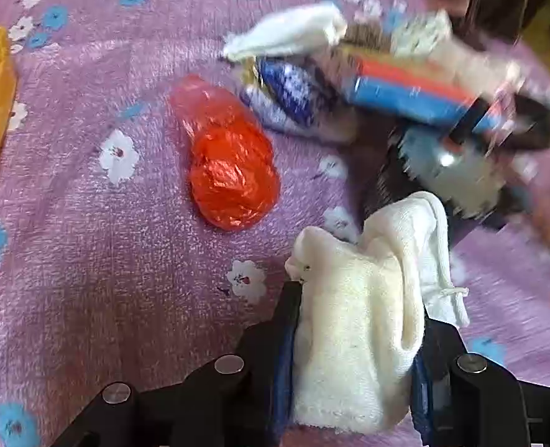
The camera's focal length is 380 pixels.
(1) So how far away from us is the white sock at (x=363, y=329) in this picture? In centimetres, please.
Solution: 9.0
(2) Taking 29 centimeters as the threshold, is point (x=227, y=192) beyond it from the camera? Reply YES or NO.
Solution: NO.
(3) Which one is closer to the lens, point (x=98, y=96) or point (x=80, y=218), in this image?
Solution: point (x=80, y=218)
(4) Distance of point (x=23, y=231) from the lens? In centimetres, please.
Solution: 13.0
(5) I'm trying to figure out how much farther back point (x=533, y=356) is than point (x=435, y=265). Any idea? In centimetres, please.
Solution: 3.6
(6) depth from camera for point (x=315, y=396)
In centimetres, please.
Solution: 8.5
